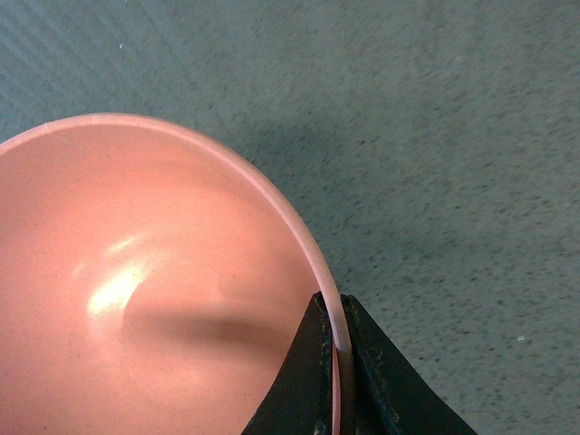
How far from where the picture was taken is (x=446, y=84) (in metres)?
0.27

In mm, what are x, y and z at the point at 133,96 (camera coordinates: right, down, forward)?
(-165, -132, 378)

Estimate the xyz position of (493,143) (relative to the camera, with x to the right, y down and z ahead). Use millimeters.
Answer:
(141, -54, 248)

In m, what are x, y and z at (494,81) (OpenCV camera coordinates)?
(0.150, -0.104, 0.263)

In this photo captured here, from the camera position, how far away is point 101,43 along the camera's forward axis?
0.43 meters

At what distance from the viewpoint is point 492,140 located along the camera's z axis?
24.9 cm

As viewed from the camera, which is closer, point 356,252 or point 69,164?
point 69,164

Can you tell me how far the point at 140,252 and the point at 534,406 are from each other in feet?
0.72

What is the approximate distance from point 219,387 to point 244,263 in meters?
0.05

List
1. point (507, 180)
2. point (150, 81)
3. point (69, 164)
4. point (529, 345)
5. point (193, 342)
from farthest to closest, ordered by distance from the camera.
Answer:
point (150, 81) → point (507, 180) → point (529, 345) → point (193, 342) → point (69, 164)

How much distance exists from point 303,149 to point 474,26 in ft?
0.54

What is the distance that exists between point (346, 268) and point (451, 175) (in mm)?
98

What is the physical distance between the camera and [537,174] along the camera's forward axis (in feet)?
0.77

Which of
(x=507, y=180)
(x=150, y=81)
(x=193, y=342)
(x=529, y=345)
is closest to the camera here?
(x=193, y=342)

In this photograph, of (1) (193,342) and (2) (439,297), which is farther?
(2) (439,297)

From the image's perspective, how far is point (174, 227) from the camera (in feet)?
0.47

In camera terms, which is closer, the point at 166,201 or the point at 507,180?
the point at 166,201

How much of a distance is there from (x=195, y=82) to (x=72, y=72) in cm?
18.5

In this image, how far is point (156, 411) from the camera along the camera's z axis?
142mm

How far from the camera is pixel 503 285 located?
0.719 ft

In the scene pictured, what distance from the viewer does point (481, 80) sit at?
26.6 cm

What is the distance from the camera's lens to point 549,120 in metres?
0.24
